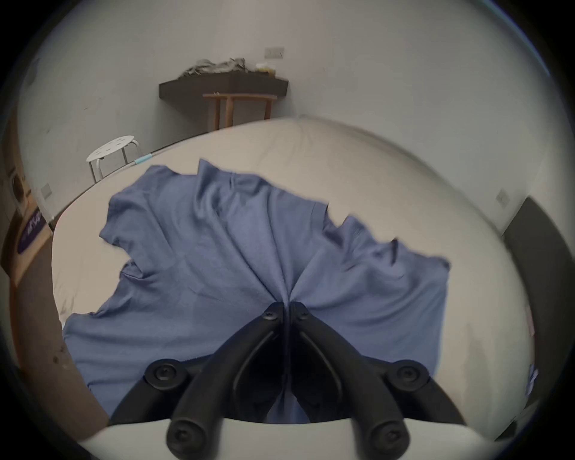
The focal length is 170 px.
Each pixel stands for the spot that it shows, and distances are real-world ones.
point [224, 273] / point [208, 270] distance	1.6 cm
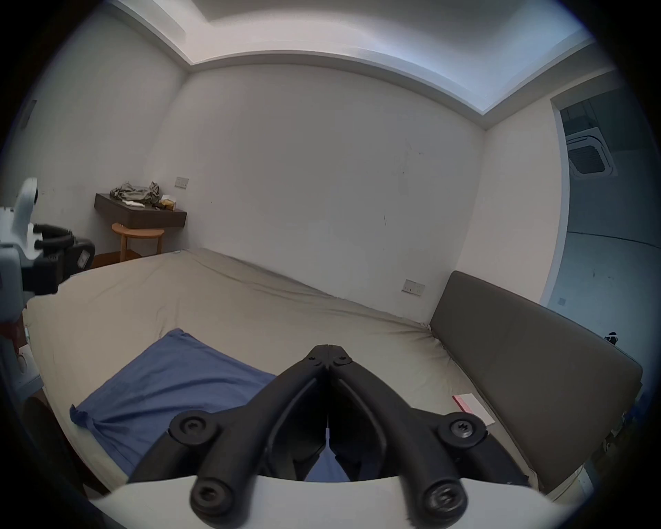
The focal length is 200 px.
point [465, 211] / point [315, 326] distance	141.1 cm
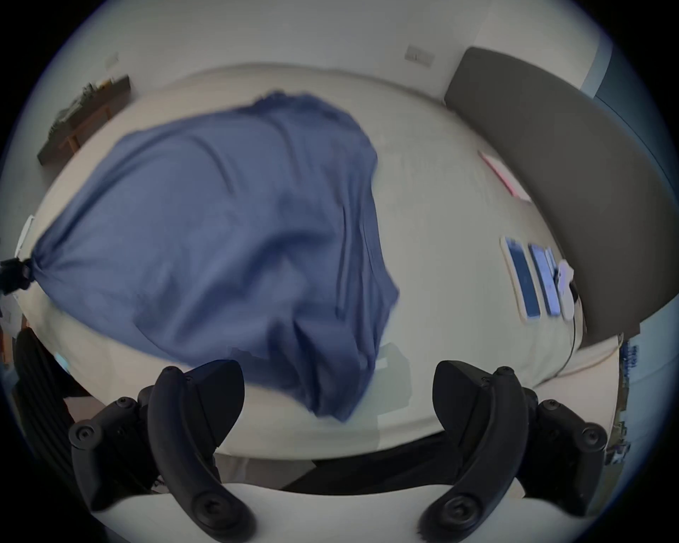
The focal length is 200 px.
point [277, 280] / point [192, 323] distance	9.0 cm
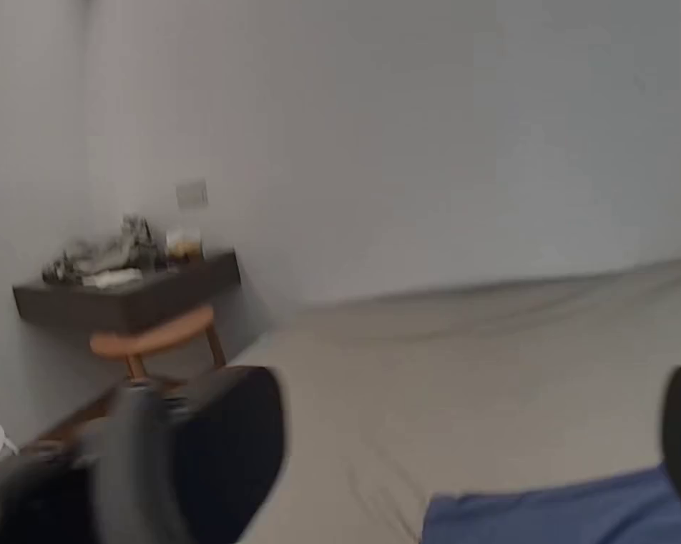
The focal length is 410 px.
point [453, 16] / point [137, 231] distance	155.8 cm
